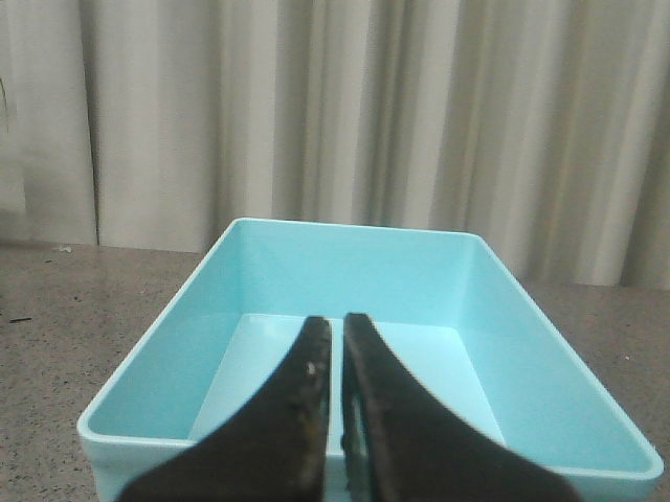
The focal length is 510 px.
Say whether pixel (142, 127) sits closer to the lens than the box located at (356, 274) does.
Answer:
nope
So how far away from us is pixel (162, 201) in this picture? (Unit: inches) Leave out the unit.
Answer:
26.8
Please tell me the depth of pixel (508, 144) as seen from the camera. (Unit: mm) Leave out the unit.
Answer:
672
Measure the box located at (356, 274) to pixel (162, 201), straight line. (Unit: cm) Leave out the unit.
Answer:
31.2
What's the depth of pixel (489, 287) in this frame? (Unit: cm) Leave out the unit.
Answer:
43.5
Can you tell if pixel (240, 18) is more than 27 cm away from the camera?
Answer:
yep
